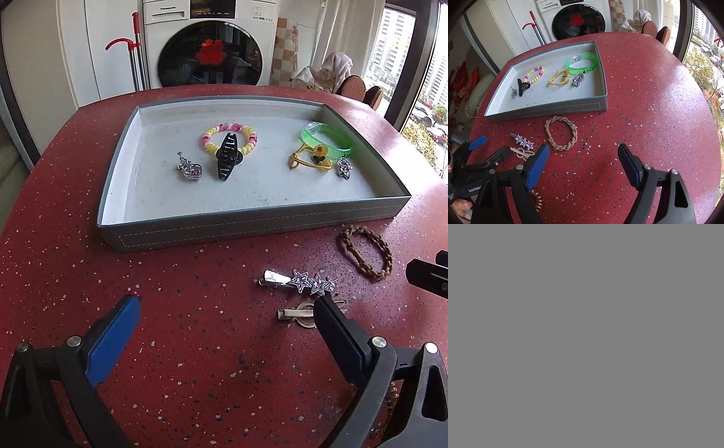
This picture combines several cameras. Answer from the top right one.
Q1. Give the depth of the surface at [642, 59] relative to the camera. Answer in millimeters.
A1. 217

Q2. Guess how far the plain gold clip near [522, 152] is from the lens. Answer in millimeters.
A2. 155

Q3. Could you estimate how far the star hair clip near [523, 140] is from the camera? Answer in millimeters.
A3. 160

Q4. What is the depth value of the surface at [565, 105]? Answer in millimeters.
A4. 152

